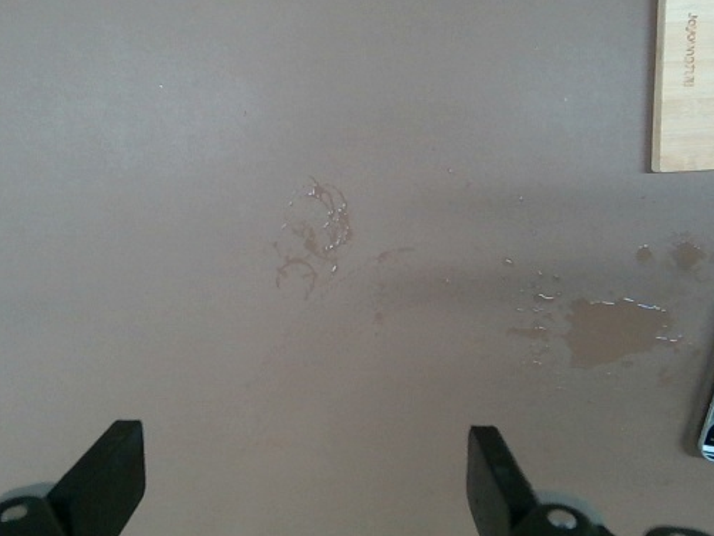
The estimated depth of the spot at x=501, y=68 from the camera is 0.556 m.
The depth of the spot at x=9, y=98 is 0.540 m.
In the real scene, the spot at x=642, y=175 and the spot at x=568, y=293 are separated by 0.146 m, point to point.
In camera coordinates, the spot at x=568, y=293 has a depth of 0.608 m.
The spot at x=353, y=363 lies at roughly 0.615 m from the camera.
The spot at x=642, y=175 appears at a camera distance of 0.585 m.
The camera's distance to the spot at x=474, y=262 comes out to 0.597 m.
